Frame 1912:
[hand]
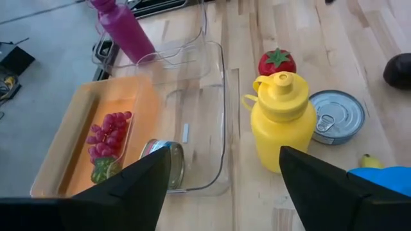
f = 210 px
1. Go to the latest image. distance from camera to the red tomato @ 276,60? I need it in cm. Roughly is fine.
approx. 36 cm
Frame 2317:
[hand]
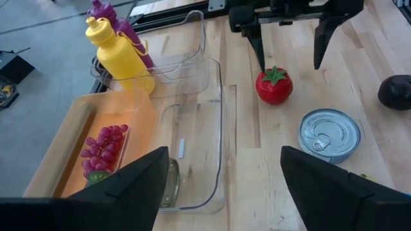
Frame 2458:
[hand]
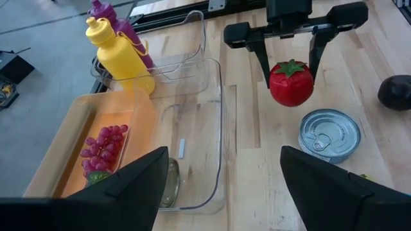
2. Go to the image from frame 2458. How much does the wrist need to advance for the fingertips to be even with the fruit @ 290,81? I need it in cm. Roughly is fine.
approx. 19 cm
